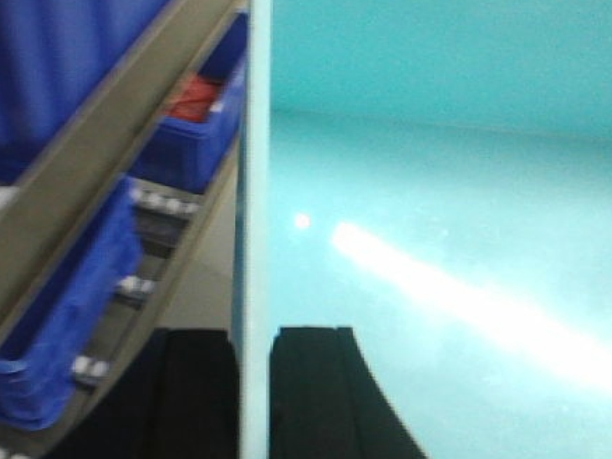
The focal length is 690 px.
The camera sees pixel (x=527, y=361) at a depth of 23.1 cm.
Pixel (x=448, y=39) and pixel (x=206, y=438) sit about 18.4 cm from each other.
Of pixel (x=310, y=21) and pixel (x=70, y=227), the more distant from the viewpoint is pixel (x=70, y=227).
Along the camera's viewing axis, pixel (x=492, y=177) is 24.9 cm out.
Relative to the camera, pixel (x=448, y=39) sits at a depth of 23.7 cm.
